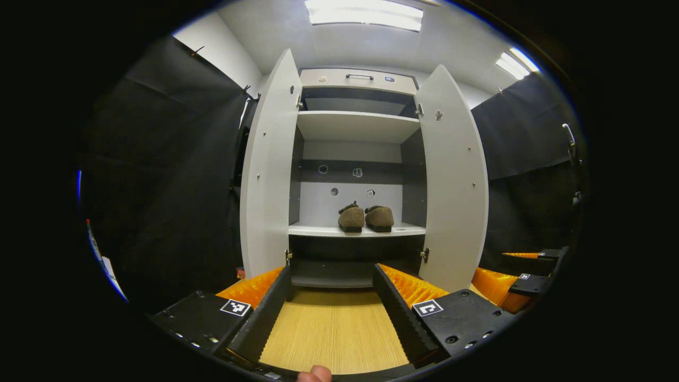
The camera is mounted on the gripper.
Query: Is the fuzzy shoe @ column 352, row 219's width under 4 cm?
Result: no
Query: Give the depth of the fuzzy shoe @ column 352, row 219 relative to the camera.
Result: about 50.7 cm
